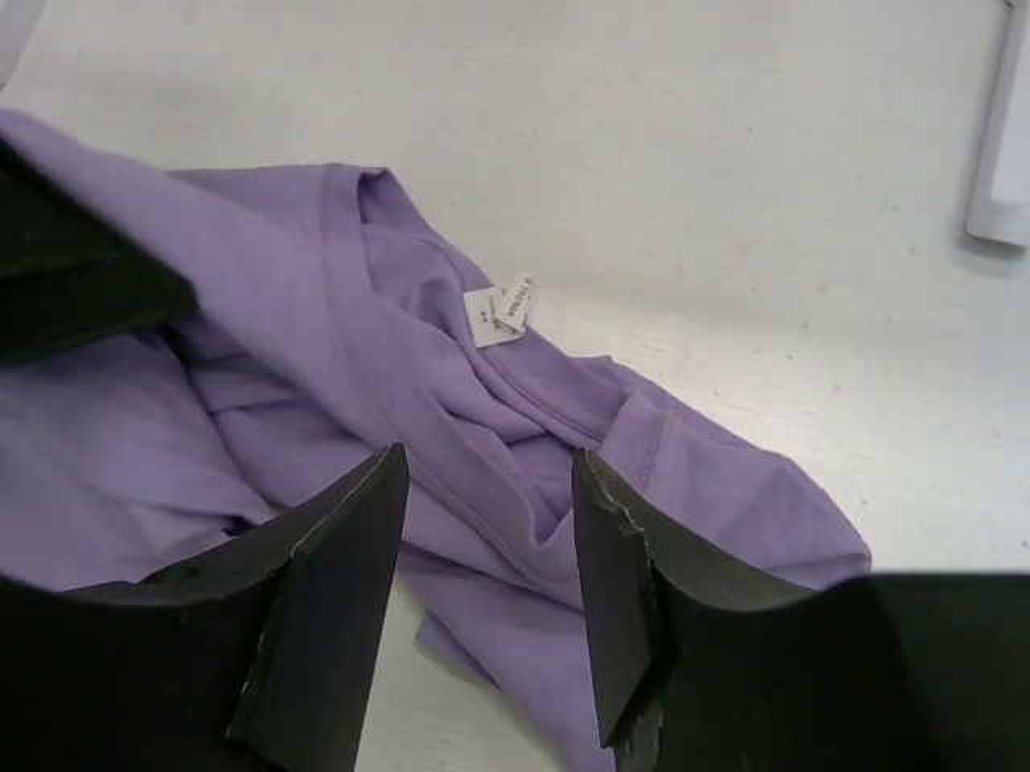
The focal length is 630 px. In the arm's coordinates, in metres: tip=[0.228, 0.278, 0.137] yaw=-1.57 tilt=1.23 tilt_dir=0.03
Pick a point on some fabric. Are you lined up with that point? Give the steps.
Fabric: at (327, 349)
Spot straight below the gripper: (516, 518)
Offset right in the picture ≈ -0.071 m
Offset up in the picture ≈ 0.060 m
Picture right, in the arm's axes = (cos(yaw), sin(yaw)) = (cos(-1.57), sin(-1.57)) = (0.001, -1.000)
Picture up, in the arm's axes = (-sin(yaw), cos(yaw)) = (1.000, 0.001)
Move = offset right × picture right + offset up × picture up = -0.071 × (0.001, -1.000) + 0.060 × (1.000, 0.001) = (0.060, 0.071) m
New position = tip + move = (0.228, 0.278) + (0.060, 0.071) = (0.288, 0.349) m
Distance to move = √(0.060² + 0.071²) = 0.093 m
Lined up (within 0.02 m)? 0.093 ≥ 0.02, so no
